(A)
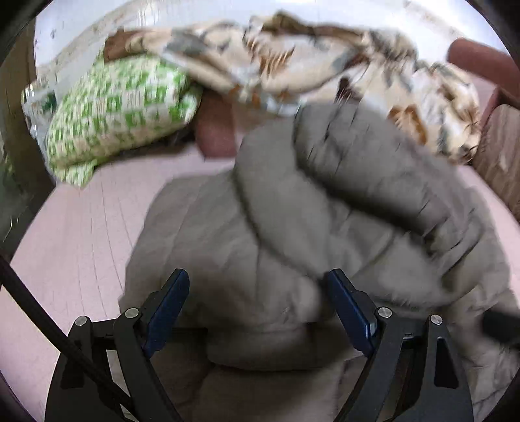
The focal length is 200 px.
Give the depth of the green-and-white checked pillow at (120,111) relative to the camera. 0.260 m
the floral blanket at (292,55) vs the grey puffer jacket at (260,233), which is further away The floral blanket
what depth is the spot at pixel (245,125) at 0.368 m
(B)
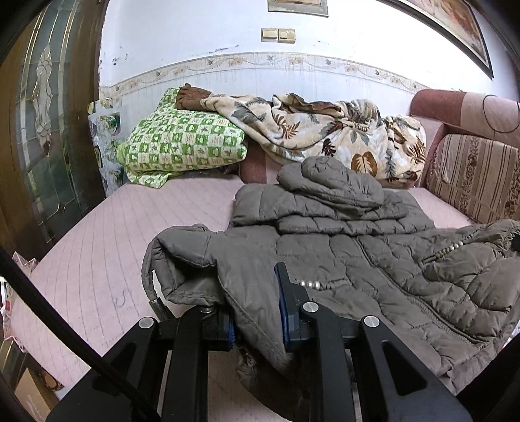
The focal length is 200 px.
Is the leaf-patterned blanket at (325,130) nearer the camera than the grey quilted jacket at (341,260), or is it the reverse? The grey quilted jacket
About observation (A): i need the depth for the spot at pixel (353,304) 0.076 m
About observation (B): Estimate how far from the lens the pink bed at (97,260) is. 0.318 m
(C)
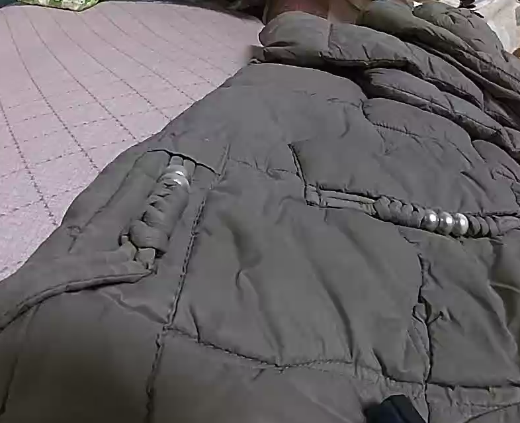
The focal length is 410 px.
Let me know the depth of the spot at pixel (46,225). 0.162 m
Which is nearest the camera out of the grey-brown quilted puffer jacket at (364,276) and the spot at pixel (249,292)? The spot at pixel (249,292)
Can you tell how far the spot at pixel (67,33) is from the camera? 0.466 m
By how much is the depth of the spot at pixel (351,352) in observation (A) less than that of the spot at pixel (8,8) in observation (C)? 0.469 m
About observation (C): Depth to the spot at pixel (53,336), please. 0.082 m
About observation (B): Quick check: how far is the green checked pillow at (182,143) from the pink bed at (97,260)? 0.463 m
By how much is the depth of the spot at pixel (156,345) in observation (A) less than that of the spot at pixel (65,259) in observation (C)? 0.041 m
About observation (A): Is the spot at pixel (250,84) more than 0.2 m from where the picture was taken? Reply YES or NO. YES
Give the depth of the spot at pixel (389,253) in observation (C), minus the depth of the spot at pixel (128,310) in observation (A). 0.088 m
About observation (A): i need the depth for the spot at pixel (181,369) 0.106 m
